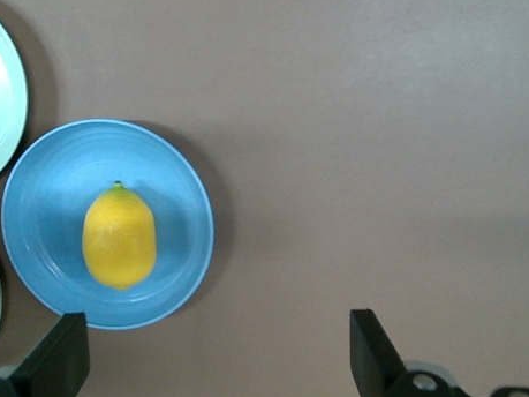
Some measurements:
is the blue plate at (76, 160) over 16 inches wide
no
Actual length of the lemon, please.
approximately 3.5 inches
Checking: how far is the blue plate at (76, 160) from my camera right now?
approximately 15.9 inches
